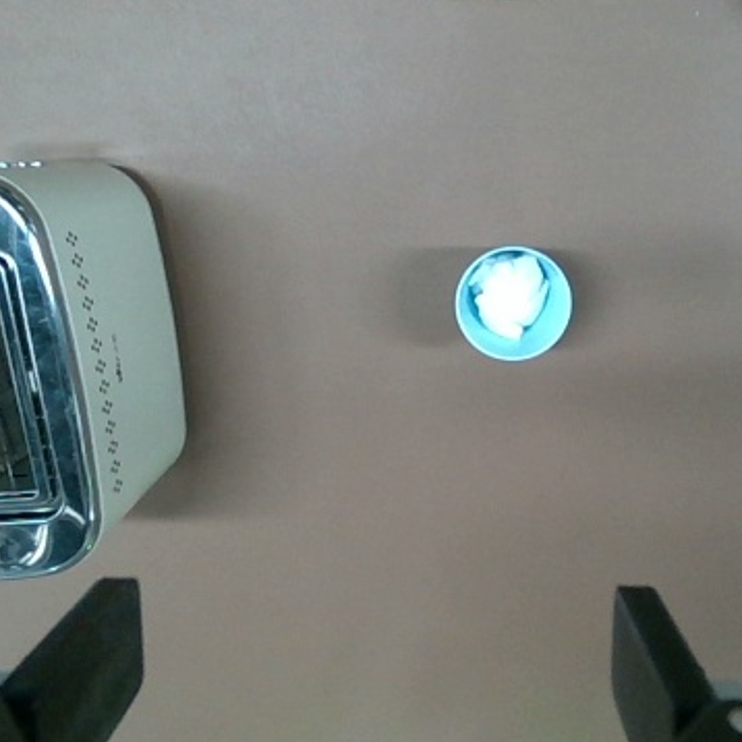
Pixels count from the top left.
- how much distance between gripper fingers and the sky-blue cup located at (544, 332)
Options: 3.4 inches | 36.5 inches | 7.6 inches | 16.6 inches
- 16.6 inches
